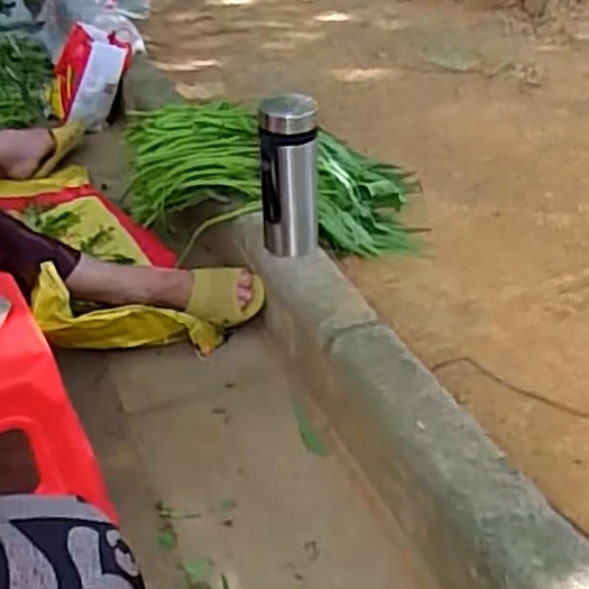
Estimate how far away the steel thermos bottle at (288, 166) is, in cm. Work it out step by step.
Endpoints: (288, 93), (287, 257)
Physical size ~ 23.7 cm
Apparent size = sqrt((288 - 287)**2 + (257 - 93)**2) = 164 px
Focal length ~ 770 px
Depth = focal length * physical size / apparent size = 770 * 23.7 / 164 = 111.3 cm
